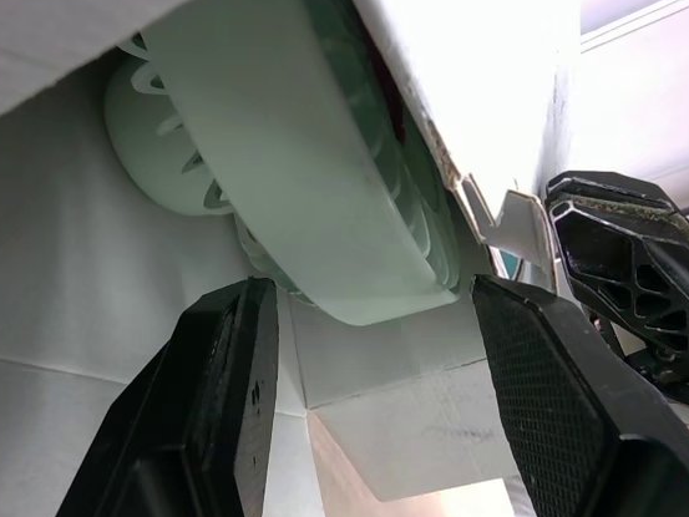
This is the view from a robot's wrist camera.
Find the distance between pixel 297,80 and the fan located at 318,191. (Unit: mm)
17 mm
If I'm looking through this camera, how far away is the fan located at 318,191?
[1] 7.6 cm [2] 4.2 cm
1
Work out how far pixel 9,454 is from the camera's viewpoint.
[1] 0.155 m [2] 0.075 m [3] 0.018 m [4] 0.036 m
2
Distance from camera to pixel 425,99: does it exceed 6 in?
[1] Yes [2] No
2
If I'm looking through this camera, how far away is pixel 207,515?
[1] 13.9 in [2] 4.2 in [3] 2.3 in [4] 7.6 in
3
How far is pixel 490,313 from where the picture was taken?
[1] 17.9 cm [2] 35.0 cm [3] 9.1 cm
3
